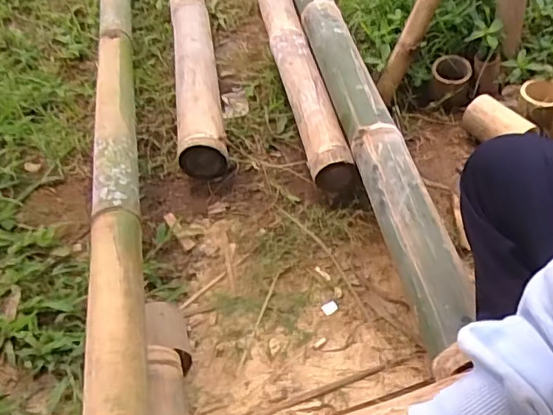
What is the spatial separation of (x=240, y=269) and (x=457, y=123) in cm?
50.0

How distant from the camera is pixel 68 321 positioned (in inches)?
31.51

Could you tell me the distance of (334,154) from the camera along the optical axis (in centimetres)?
85.8

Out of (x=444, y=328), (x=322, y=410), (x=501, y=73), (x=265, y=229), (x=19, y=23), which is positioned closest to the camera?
(x=444, y=328)

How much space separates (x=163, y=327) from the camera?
73.8 centimetres

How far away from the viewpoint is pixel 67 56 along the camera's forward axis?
122.9cm

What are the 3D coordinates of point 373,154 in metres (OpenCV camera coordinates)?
(0.145, -0.078, 0.802)

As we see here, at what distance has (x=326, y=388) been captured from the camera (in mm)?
692

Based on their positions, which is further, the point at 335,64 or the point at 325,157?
the point at 335,64

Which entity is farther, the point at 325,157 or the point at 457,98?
the point at 457,98

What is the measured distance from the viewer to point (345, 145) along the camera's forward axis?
880mm

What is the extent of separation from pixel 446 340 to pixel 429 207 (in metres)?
0.21

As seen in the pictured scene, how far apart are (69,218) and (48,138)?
0.21 metres

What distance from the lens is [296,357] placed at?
2.401ft

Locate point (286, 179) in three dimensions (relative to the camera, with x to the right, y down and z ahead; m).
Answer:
(0.019, -0.049, 0.980)

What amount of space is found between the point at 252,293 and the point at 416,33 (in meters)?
0.54

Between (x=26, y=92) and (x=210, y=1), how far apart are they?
461mm

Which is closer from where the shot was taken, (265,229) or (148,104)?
(265,229)

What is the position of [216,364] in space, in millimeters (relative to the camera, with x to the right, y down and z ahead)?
(-76, 206, 746)

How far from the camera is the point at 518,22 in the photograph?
0.96 meters

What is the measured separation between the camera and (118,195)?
72.6 centimetres

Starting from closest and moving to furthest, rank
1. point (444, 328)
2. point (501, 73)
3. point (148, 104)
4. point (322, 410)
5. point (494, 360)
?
1. point (494, 360)
2. point (444, 328)
3. point (322, 410)
4. point (501, 73)
5. point (148, 104)

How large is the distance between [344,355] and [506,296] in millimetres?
271
